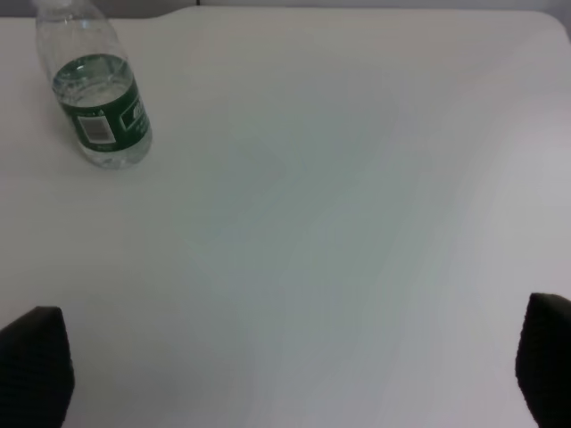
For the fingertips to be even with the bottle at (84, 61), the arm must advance 11.5 inches.
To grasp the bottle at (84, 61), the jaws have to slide left.
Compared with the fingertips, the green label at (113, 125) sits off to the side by 4.9 inches to the left.
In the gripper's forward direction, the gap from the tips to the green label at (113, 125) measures 12.2 inches.
